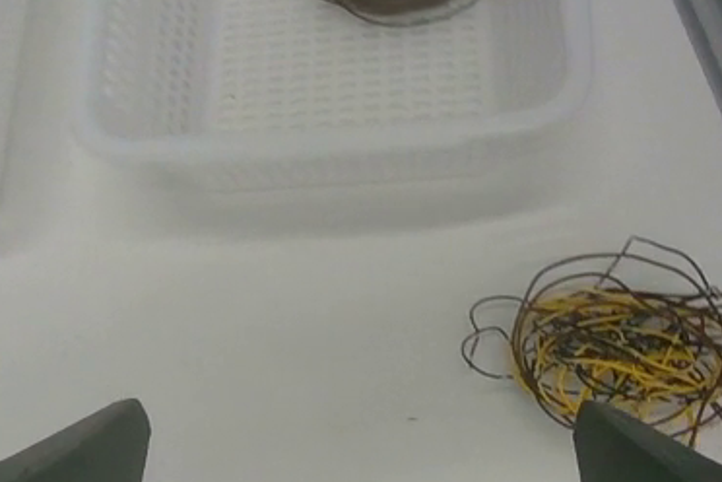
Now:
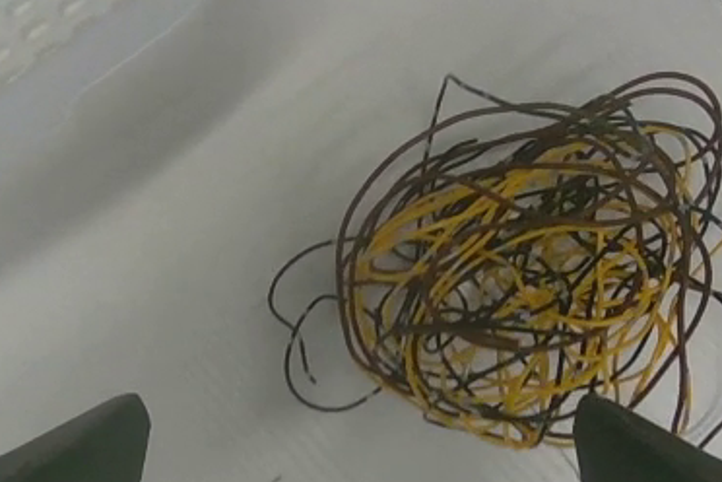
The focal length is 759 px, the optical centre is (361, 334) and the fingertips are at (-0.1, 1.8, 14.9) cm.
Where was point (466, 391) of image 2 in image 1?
[560, 396]
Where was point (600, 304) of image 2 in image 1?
[658, 376]
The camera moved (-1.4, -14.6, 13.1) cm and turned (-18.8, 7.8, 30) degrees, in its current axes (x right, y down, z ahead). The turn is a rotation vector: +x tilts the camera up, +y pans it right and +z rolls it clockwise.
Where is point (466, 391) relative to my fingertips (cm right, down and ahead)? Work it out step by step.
Same point in image 1: (560, 396)
Lens distortion: small
With the camera's turn undone = (560, 396) rotated by (18.8, -7.8, -30) degrees = (402, 71)
Disparity in y = 71 - 391 = -320 px
Pixels from centre = 71 - 334 = -263 px
Depth = (focal length * move down - pixels from centre * move ahead) / disparity = (759 * (-14.6) - (-263) * 13.1) / (-320) = (-11081.4 - (-3445.3)) / (-320) = -7636.1 / (-320) = 23.9 cm
Right of the camera = (x - centre x) * depth / focal length = (466 - 361) * 23.9 / 759 = 3.3 cm
Down from the camera = (y - centre y) * depth / focal length = (391 - 334) * 23.9 / 759 = 1.8 cm
Offset = (right, down, depth) - fingertips = (3.3, 1.8, 23.9) - (-0.1, 1.8, 14.9) = (3.4, 0.0, 9.0) cm
Is that point where the fingertips would close? no
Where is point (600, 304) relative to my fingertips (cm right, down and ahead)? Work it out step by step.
Same point in image 1: (658, 376)
Lens distortion: small
With the camera's turn undone = (658, 376) rotated by (18.8, -7.8, -30) degrees = (479, 2)
Disparity in y = 2 - 304 = -302 px
Pixels from centre = 2 - 334 = -332 px
Depth = (focal length * move down - pixels from centre * move ahead) / disparity = (759 * (-14.6) - (-332) * 13.1) / (-302) = (-11081.4 - (-4349.2)) / (-302) = -6732.2 / (-302) = 22.3 cm
Right of the camera = (x - centre x) * depth / focal length = (600 - 361) * 22.3 / 759 = 7.0 cm
Down from the camera = (y - centre y) * depth / focal length = (304 - 334) * 22.3 / 759 = -0.9 cm
Offset = (right, down, depth) - fingertips = (7.0, -0.9, 22.3) - (-0.1, 1.8, 14.9) = (7.1, -2.7, 7.4) cm
Is that point where the fingertips would close? no
